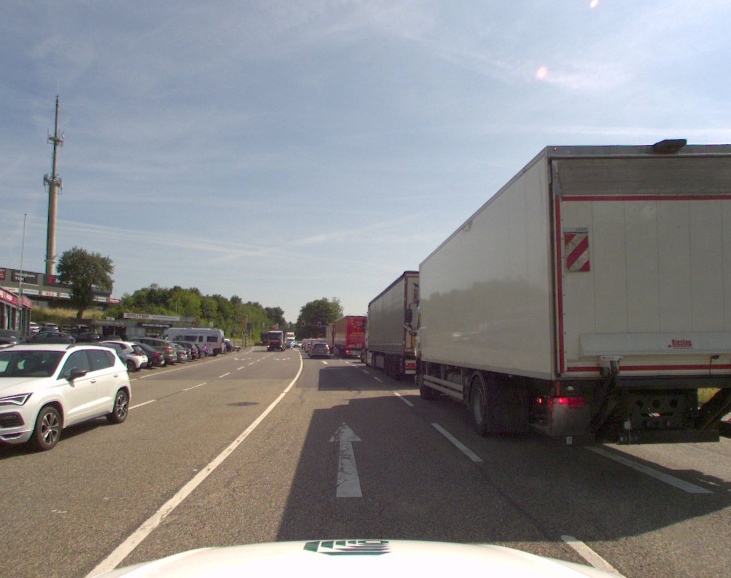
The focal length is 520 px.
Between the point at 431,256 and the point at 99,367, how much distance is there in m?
7.46

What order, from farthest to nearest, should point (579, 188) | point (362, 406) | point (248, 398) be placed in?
point (248, 398)
point (362, 406)
point (579, 188)

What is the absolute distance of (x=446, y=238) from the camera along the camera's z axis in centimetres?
1060

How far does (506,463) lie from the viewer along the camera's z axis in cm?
642

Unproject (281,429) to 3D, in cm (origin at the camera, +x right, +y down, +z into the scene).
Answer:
(-149, 247, 901)

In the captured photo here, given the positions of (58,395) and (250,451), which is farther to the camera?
(58,395)

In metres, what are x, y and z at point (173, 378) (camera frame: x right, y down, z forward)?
(-8.56, 3.94, 22.58)

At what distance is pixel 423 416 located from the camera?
1074cm

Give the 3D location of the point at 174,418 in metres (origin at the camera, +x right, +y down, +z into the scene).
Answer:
(-4.04, 2.69, 10.61)

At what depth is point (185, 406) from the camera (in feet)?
40.6

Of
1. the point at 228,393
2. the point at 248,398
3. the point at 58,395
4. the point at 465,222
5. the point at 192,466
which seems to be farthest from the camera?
the point at 228,393

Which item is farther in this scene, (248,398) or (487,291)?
(248,398)

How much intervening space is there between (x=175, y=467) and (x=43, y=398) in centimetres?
310

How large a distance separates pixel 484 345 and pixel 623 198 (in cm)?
308

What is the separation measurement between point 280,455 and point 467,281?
439 centimetres

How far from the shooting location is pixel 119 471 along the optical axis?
19.5ft

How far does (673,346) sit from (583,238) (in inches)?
57.9

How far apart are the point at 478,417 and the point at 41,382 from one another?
724 centimetres

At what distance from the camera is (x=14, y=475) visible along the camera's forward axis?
577cm

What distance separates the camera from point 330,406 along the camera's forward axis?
40.5ft

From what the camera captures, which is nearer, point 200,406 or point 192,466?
point 192,466

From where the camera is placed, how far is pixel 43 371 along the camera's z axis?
9688 mm

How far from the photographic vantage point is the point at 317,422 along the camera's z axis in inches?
387
